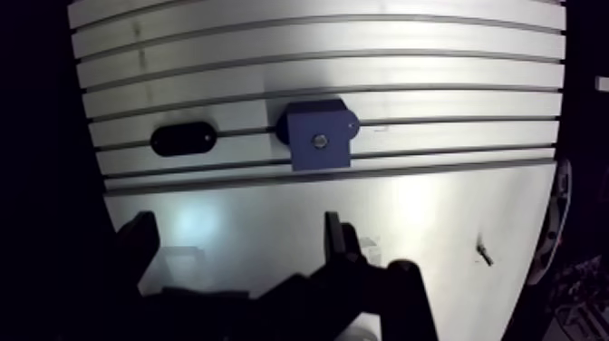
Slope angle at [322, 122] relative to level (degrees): 3 deg
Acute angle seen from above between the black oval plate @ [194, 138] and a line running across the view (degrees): 2 deg
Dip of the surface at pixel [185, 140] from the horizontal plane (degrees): 13 deg
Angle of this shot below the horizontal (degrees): 69 deg
